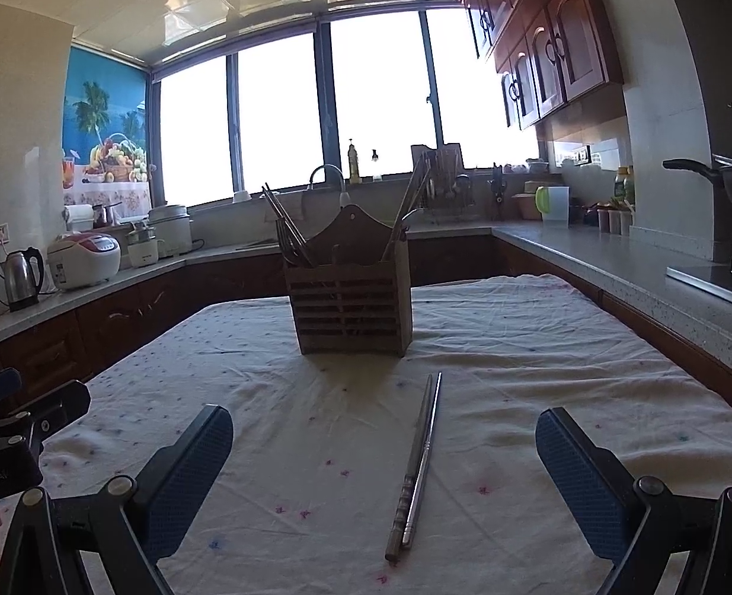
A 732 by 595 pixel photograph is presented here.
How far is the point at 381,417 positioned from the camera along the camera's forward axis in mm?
311

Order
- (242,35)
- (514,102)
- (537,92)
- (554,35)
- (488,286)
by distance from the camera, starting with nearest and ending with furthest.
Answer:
(488,286) < (554,35) < (537,92) < (514,102) < (242,35)

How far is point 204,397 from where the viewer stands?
0.37m

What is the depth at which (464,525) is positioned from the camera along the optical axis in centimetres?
17.9

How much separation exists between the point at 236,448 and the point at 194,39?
2.79 metres

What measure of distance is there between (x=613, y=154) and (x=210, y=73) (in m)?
2.52

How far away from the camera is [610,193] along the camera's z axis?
4.088 ft

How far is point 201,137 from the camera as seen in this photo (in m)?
2.20

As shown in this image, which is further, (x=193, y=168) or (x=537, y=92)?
(x=193, y=168)

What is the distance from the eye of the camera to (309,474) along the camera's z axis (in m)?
0.24

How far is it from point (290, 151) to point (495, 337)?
6.870 ft

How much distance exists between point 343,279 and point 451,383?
6.92 inches

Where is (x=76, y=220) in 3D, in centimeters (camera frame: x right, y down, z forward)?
(-151.3, -40.4, 143.0)

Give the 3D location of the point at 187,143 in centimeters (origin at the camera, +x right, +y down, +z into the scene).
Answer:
(-128.3, -109.8, 222.2)

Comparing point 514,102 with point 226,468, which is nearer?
point 226,468

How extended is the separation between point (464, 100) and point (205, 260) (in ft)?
5.70

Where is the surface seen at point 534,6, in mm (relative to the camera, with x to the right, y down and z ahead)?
(612, -1096, 929)

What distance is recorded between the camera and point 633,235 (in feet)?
2.68

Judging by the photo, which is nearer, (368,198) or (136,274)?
(136,274)

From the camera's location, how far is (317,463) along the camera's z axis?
0.839 ft

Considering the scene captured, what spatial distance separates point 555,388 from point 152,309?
60.33 inches

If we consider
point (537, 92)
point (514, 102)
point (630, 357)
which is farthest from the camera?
point (514, 102)

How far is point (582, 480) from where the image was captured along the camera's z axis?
7.1 centimetres
